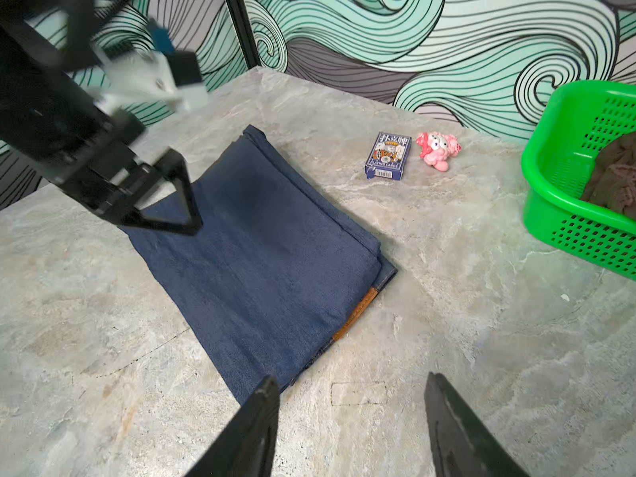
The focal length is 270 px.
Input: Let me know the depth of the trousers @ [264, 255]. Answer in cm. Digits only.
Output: 36.7
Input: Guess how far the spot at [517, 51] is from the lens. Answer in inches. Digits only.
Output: 15.1
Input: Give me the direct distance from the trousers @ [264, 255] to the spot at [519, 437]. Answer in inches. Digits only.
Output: 12.7
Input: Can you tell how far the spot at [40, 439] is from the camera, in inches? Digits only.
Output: 11.7
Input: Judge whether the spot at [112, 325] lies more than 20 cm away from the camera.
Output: Yep
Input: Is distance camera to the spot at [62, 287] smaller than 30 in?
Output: Yep
